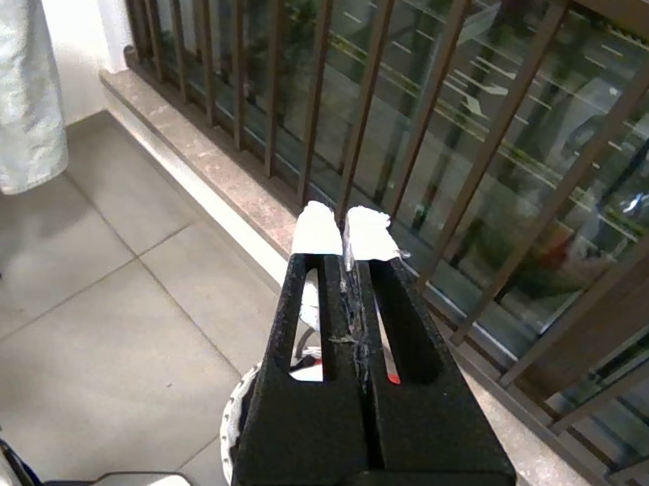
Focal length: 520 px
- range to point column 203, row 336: 146.9 centimeters.
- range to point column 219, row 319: 150.5 centimeters.
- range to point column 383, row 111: 98.4 centimeters.
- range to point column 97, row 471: 123.6 centimeters.
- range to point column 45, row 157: 121.7 centimeters.
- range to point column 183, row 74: 147.8 centimeters.
